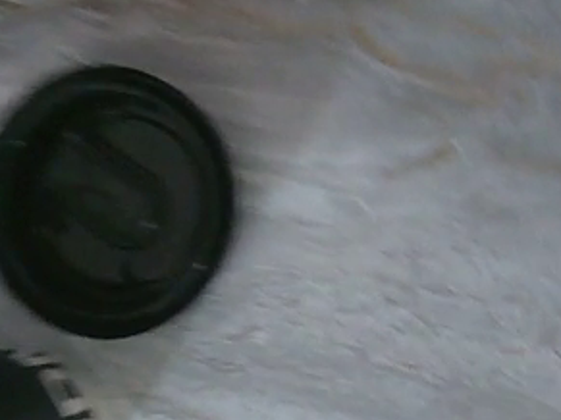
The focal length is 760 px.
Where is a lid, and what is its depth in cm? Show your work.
Location: (110, 176)
Edge pixels: (31, 307), (184, 96)
Size in pixels = sqrt((184 - 31)^2 + (307 - 96)^2) = 261 px
True size ≈ 8.8 cm
Distance = focal length * true size / size in pixels = 760 * 8.8 / 261 = 25.6 cm
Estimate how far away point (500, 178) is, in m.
0.235
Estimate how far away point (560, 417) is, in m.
0.231
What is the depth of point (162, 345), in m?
0.268
